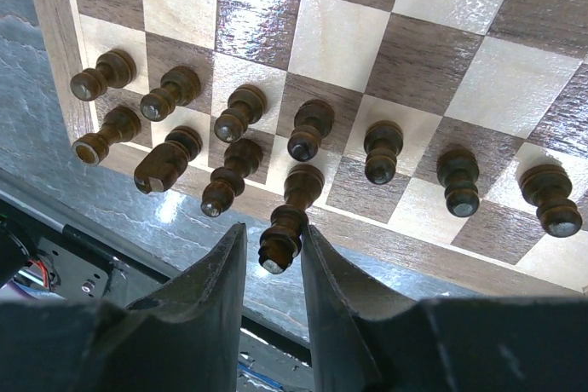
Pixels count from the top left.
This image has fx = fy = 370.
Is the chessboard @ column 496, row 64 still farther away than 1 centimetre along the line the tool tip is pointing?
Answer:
Yes.
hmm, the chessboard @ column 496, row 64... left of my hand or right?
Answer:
right
